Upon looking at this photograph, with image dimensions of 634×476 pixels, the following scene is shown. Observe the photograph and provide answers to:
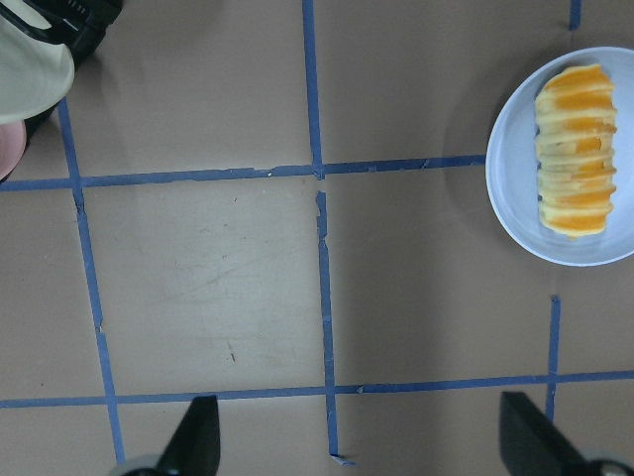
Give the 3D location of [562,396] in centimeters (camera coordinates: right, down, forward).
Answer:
(26.7, 17.2, 50.5)

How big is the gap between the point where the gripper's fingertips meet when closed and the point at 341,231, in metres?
0.314

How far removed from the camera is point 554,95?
40.2cm

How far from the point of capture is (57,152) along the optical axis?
450 mm

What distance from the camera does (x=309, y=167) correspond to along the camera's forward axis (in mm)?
453

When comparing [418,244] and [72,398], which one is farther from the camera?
[72,398]

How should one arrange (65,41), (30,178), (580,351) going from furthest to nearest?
(580,351) → (30,178) → (65,41)

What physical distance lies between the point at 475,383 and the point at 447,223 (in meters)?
0.182

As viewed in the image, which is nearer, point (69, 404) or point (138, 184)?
point (138, 184)

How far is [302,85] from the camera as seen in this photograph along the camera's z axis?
1.430 feet

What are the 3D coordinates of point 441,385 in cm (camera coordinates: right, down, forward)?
(13.3, 15.9, 50.4)

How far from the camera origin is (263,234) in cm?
46.8

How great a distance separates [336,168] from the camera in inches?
17.84

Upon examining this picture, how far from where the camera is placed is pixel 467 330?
1.607 feet

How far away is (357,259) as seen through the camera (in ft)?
1.552

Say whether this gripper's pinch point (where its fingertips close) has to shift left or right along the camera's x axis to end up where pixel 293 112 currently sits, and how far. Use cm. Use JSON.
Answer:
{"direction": "left", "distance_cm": 3.7}

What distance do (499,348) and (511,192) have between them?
16.9 centimetres

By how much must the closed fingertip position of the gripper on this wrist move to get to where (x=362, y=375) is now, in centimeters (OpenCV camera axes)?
(3.4, 9.0, 34.1)

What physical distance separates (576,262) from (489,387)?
0.163m

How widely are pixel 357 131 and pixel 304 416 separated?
315mm

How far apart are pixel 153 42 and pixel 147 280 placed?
0.233 meters

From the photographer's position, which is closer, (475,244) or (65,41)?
(65,41)

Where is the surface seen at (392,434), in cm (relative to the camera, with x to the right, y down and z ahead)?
(8.2, 21.9, 51.7)

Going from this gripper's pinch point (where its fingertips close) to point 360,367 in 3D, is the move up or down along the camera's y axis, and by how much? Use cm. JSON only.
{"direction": "down", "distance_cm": 8.1}

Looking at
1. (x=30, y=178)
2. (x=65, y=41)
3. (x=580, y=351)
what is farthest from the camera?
(x=580, y=351)

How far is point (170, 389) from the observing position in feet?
1.660

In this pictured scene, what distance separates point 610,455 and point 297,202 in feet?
1.502
